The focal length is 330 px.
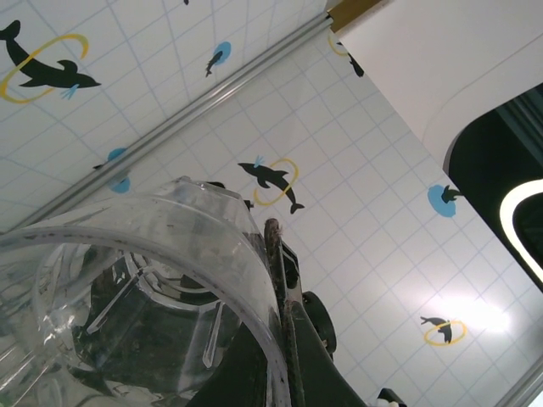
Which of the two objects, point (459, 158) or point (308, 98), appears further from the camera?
point (459, 158)

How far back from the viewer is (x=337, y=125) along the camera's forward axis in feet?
2.805

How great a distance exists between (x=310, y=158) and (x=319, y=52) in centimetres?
28.7

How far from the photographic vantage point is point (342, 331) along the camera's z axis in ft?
2.600

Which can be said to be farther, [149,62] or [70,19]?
[149,62]

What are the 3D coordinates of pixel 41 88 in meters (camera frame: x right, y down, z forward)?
(-0.313, -0.159, 0.448)

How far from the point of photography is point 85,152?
65.1 centimetres

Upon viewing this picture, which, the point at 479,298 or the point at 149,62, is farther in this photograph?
the point at 479,298

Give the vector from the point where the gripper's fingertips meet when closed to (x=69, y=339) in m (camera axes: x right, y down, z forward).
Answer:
(-0.084, 0.022, 0.039)

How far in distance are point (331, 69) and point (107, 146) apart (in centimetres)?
58.2

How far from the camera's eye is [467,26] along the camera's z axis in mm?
1237

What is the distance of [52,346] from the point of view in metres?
0.129

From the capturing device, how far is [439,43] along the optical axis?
1.270 m

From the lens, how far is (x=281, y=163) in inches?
32.45

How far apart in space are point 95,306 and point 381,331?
790 millimetres

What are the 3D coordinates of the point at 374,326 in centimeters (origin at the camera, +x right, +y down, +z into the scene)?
(25.2, 29.3, 80.3)

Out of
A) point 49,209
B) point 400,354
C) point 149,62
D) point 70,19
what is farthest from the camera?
point 400,354

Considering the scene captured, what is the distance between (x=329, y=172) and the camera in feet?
2.746

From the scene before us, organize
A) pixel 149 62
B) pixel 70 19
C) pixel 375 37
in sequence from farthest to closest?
pixel 375 37 → pixel 149 62 → pixel 70 19

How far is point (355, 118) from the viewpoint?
86.4cm

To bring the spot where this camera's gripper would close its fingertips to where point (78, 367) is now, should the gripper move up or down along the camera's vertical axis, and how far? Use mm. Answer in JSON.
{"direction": "down", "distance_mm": 34}

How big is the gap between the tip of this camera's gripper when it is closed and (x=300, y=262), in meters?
0.716

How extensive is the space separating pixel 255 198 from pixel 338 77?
390mm

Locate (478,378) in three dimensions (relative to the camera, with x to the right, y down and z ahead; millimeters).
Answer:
(519, 432, 819)

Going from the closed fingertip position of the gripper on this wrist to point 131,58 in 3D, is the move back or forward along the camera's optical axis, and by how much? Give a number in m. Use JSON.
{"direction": "forward", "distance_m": 0.424}

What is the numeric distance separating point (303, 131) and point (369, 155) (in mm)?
183

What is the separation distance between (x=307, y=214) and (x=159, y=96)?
16.71 inches
